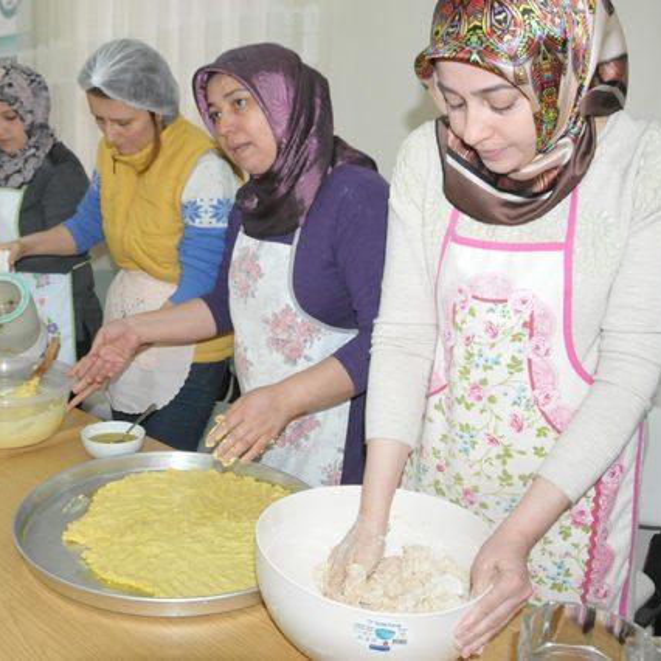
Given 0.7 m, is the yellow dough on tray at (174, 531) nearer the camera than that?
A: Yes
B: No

B: No

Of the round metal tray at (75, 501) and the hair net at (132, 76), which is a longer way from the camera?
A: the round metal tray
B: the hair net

B: the hair net

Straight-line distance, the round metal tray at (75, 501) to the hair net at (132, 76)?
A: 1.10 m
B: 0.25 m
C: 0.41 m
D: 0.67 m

A: 1.10 m

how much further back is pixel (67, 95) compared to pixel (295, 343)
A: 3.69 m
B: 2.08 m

B: 2.08 m

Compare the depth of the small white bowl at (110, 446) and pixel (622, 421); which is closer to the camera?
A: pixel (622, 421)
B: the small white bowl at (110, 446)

A: pixel (622, 421)

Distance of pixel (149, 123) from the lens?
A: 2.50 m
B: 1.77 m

A: 2.50 m

